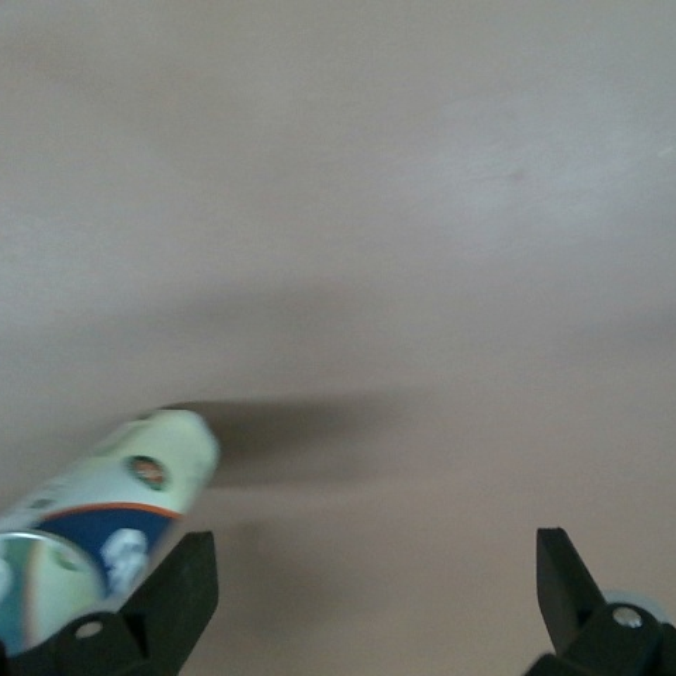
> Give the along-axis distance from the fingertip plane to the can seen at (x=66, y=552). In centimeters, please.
approx. 8.6 cm
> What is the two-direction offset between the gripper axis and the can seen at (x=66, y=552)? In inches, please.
left: 6.0 in, then down: 2.0 in
